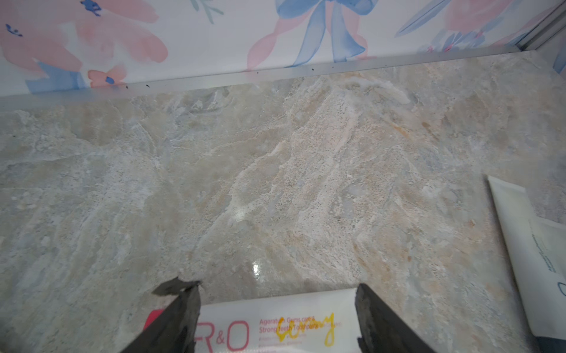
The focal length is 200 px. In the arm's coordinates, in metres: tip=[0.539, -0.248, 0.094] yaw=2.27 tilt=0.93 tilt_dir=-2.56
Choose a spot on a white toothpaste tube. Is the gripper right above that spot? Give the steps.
White toothpaste tube: pixel (275, 325)
Going straight down, the gripper lands at: (267, 284)
Gap right in the picture ≈ 0.006 m
Gap up in the picture ≈ -0.025 m
Picture right, in the arm's axes = (cos(yaw), sin(yaw)) = (cos(2.27), sin(2.27)) = (-0.644, 0.765)
Picture up, in the arm's axes = (-sin(yaw), cos(yaw)) = (-0.765, -0.644)
Move = gap right × picture right + gap up × picture up = 0.006 × (-0.644, 0.765) + (-0.025) × (-0.765, -0.644) = (0.015, 0.021) m
Goal = tip + move = (0.539, -0.248) + (0.015, 0.021) = (0.554, -0.227) m
Distance to move = √(0.015² + 0.021²) = 0.026 m
Lined up (within 0.02 m)? 0.026 ≥ 0.02, so no
